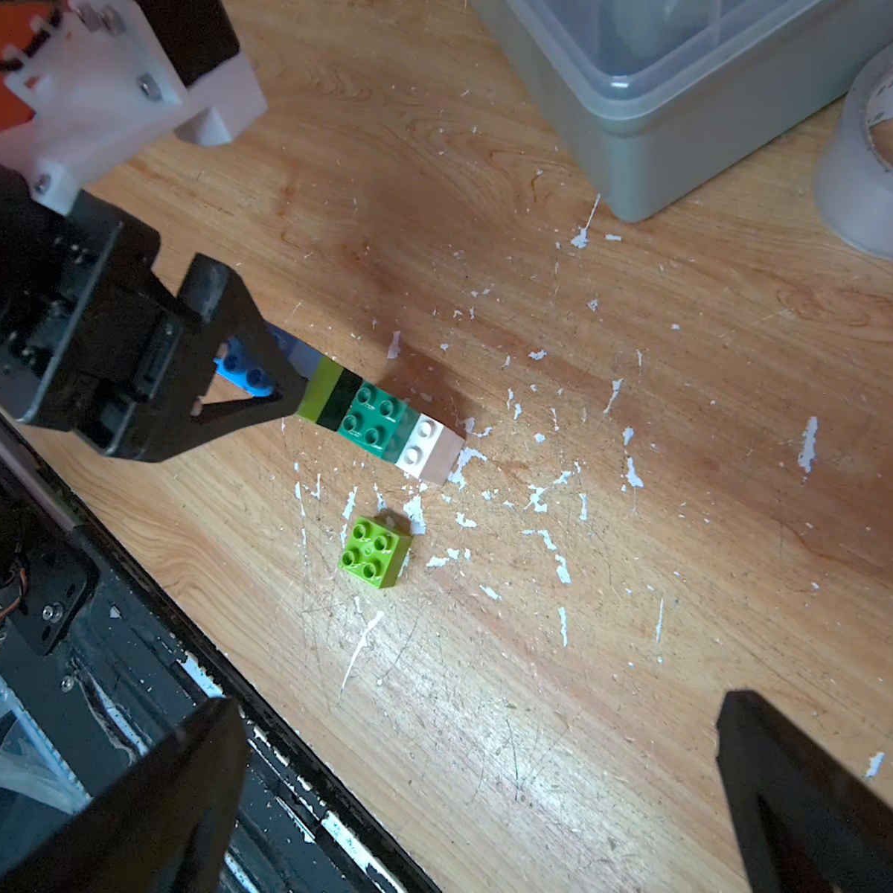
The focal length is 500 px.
Side offset from my fingertips to the lime green studded cube at (373, 556)?
[A] left 6.6 centimeters [B] right 6.6 centimeters
Answer:
A
How far does the hand have to reach forward to get level with the lime green studded cube at (373, 556)?
[A] 12.3 centimeters [B] 17.8 centimeters
Answer:
B
